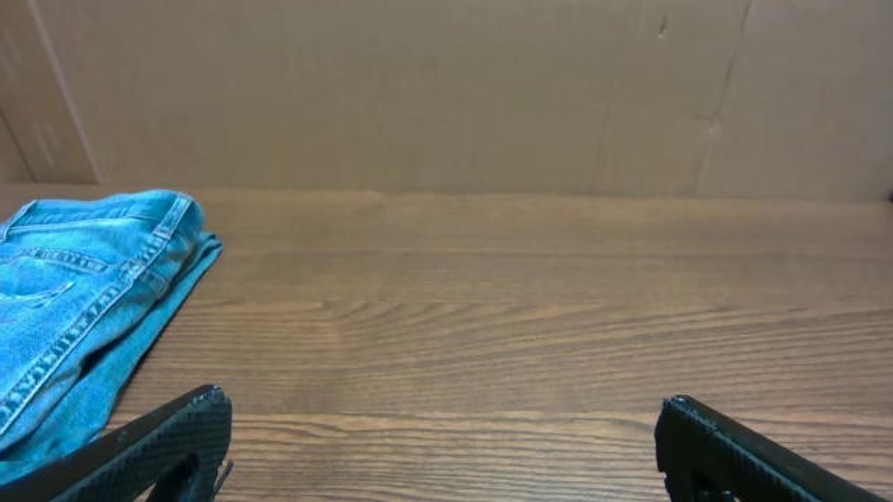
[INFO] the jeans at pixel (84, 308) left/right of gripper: left
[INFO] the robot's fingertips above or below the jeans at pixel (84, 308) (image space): below
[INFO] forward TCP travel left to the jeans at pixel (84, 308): 18.2 cm
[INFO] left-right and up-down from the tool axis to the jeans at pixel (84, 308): 24.4 cm left, 9.5 cm down
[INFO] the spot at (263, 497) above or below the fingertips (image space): below
